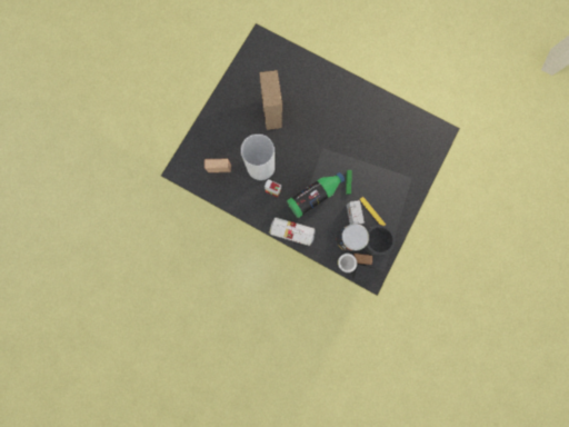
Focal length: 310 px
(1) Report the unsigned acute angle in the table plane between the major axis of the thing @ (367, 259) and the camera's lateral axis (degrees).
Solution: 6
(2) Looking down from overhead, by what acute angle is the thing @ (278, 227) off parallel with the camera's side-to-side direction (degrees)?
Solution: 16
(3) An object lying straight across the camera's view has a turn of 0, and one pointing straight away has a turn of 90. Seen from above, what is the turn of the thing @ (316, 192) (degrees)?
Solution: 34
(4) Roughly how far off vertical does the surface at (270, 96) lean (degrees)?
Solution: 90
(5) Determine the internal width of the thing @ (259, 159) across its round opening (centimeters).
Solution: 8.8
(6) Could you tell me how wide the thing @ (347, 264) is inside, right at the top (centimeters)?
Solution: 4.4
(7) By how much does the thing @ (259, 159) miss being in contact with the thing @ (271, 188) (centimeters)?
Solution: 2.4
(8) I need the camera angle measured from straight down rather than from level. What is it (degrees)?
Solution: 8
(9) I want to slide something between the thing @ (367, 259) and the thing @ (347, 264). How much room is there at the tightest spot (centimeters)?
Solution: 1.4
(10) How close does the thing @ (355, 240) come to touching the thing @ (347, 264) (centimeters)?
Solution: 1.3
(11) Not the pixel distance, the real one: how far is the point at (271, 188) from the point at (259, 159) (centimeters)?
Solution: 14.6
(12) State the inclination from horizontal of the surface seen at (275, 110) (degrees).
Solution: 89
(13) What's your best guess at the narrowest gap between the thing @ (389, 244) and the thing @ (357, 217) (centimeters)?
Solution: 2.4
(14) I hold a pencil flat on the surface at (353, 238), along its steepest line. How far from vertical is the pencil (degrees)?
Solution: 90
